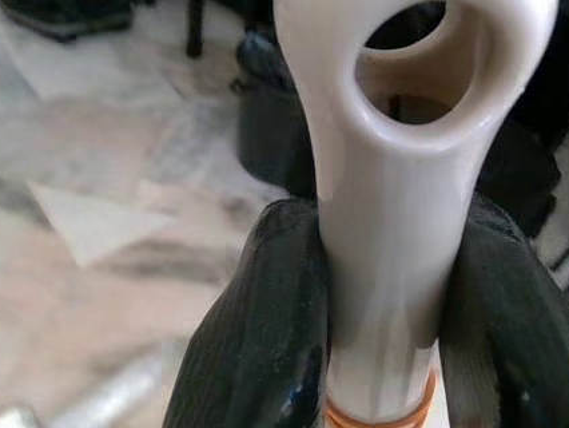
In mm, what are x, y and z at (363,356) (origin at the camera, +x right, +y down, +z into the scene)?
(13, 23, 90)

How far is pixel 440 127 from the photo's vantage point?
6.1 centimetres

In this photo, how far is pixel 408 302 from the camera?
7.9 centimetres

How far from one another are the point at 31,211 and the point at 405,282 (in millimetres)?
1149

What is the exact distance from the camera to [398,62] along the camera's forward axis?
72mm

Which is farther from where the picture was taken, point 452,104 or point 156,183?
point 156,183

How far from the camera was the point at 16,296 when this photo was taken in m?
0.978

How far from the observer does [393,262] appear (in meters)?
0.073

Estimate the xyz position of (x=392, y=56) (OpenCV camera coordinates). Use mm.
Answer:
(15, -21, 73)

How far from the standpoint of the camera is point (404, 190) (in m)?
0.064

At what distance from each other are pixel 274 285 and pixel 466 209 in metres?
0.028

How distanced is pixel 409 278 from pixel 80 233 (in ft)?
3.586

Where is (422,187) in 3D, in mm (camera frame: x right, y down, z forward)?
(17, -3, 64)

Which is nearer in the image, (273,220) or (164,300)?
(273,220)

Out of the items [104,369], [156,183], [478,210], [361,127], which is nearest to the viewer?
[361,127]

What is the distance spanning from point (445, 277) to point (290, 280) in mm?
24

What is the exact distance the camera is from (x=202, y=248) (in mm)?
1113

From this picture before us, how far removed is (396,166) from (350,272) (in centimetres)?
2.0

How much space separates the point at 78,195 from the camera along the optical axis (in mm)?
1156

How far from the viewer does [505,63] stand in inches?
2.39

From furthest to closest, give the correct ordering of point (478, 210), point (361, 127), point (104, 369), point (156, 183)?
1. point (156, 183)
2. point (104, 369)
3. point (478, 210)
4. point (361, 127)

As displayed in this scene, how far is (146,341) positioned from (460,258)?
93.8 centimetres

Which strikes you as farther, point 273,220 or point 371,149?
point 273,220
